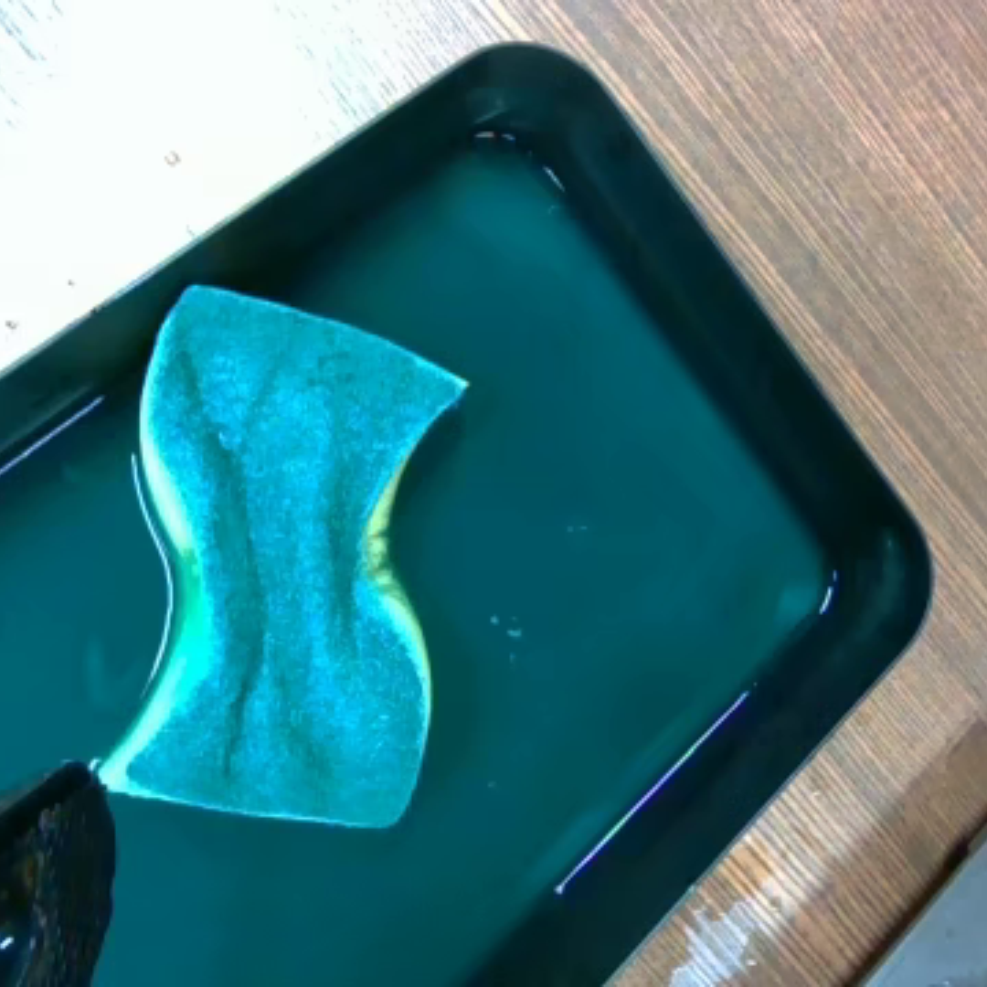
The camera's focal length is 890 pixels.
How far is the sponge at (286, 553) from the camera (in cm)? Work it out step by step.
Actual size: about 11.0 cm
Endpoints: (257, 818), (313, 317)
Apparent size = sqrt((313 - 257)^2 + (818 - 317)^2) = 504 px
Distance from the camera = focal length * actual size / apparent size = 890 * 11.0 / 504 = 19.4 cm
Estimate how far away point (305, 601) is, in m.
0.195
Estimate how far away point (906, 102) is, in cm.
30.2
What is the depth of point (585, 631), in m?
0.250
